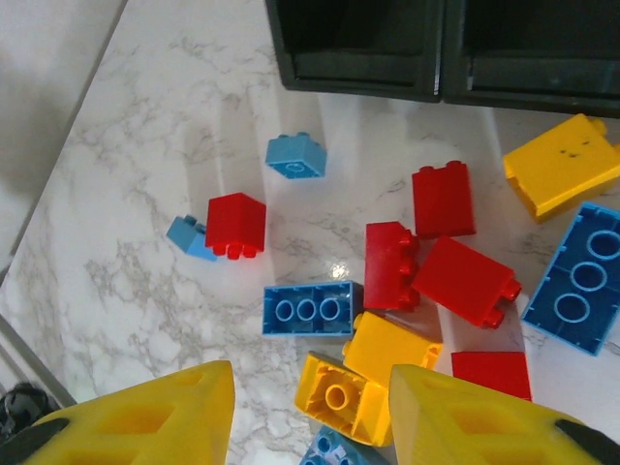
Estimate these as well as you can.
> If a curtain were drawn across the photo starting from the right edge, would the small red studded plastic brick seen at column 466, row 281 be hidden before the centre is?
yes
> To set a block down between the small red studded plastic brick seen at column 466, row 281 and the yellow brick seen at column 569, row 165 in the image, which side of the yellow brick seen at column 569, row 165 should it go on, right or left?
left
> Sweeping right in the camera image, does the gripper travel away from or toward the yellow brick seen at column 569, row 165?
toward
